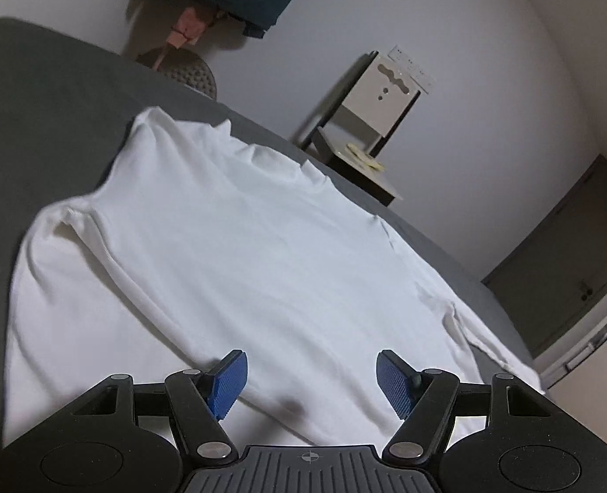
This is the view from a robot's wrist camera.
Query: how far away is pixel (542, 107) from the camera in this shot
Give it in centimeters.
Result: approx. 206 cm
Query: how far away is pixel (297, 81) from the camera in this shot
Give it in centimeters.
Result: approx. 182 cm
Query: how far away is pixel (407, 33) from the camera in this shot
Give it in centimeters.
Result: approx. 169 cm
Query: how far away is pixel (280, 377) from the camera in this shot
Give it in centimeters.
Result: approx. 20 cm
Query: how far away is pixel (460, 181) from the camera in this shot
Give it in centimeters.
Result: approx. 241 cm
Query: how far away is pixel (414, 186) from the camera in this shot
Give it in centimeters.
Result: approx. 237 cm
